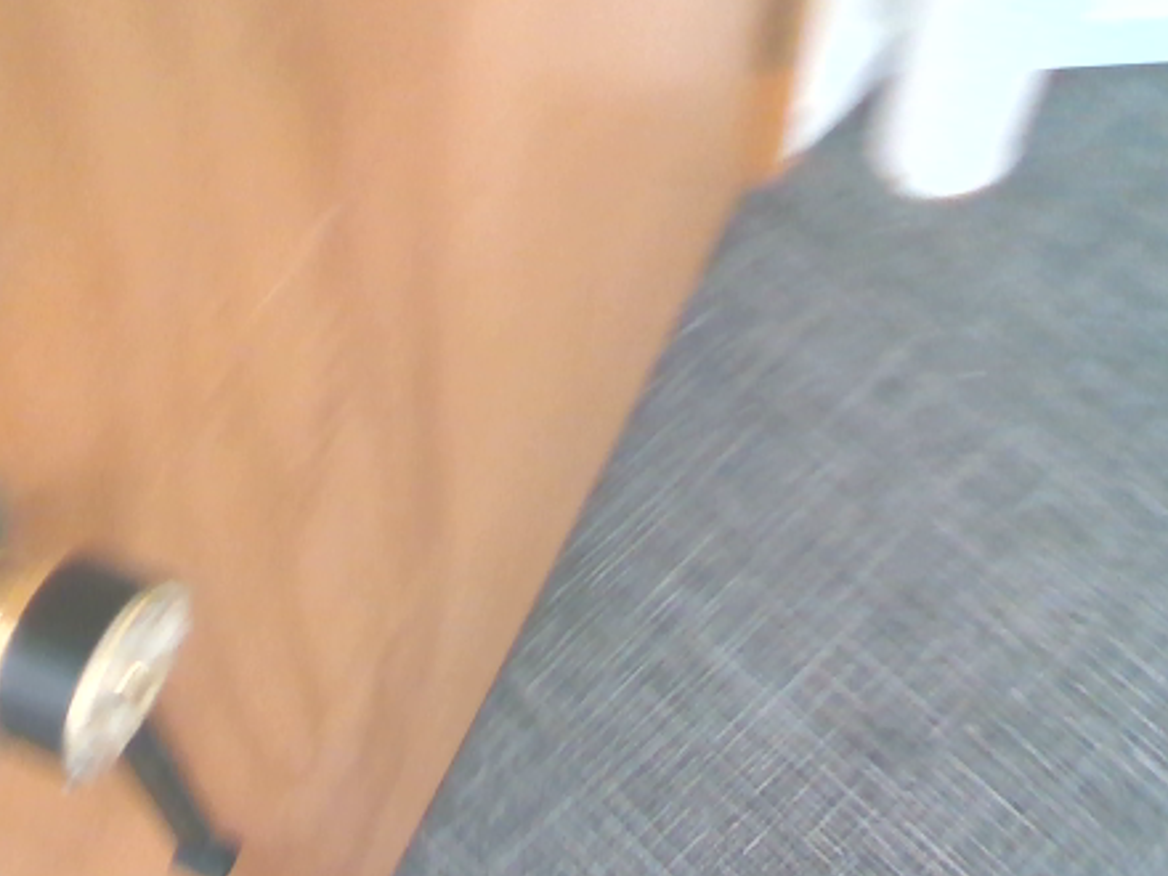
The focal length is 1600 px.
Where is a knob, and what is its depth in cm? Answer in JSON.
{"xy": [67, 649], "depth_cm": 37.9}
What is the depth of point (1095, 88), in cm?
152.1
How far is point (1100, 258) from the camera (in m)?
1.461
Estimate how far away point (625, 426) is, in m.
1.426
